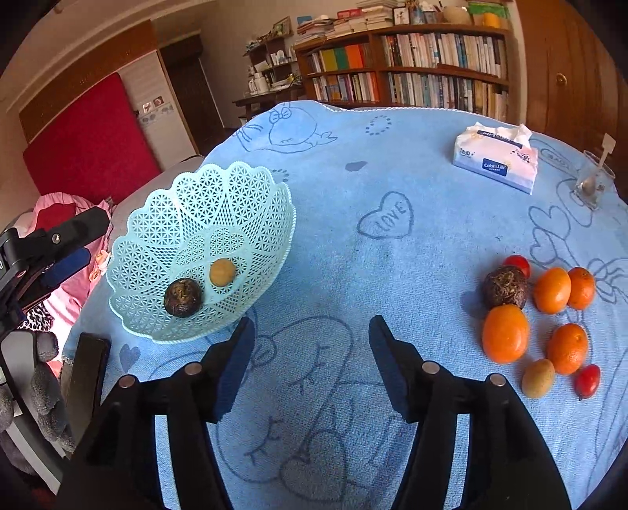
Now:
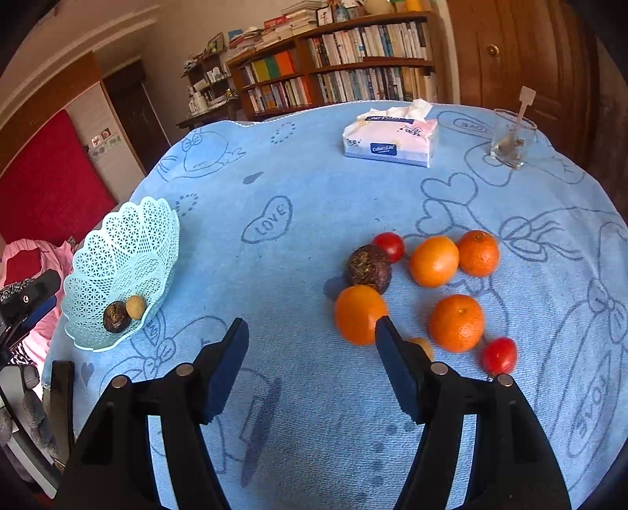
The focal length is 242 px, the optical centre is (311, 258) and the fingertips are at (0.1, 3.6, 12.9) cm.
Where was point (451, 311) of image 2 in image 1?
[569, 338]
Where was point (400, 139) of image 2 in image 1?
[511, 162]
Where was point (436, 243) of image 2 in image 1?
[559, 274]
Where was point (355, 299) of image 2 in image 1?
[506, 318]
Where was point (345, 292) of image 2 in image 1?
[496, 310]
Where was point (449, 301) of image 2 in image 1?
[568, 329]
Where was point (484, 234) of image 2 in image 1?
[587, 272]
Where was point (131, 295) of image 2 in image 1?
[204, 273]
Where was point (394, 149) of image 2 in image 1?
[505, 169]
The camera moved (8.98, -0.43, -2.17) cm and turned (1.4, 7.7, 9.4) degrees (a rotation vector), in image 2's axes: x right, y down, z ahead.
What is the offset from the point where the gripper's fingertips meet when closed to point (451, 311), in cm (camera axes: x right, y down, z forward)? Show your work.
Same point in image 1: (569, 338)
Lens distortion: too large to triangulate
Depth by eye ≈ 13.0 cm
Right of the camera ≈ 8.7 cm
Down from the camera ≈ 3.3 cm
Offset = (right, down, depth) - fingertips = (8.7, 3.3, 13.0) - (0.1, 3.6, 12.9) = (8.6, -0.3, 0.1) cm
Would closing now pinch that exact spot? no
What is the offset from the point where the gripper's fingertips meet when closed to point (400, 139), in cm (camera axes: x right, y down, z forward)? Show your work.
Same point in image 1: (511, 162)
Lens distortion: too large to triangulate
Depth by eye ≈ 26.8 cm
Right of the camera ≈ 11.3 cm
Down from the camera ≈ -15.2 cm
Offset = (right, down, depth) - fingertips = (11.3, -15.2, 26.8) - (0.1, 3.6, 12.9) = (11.2, -18.8, 13.9) cm
Would closing now pinch that exact spot? no
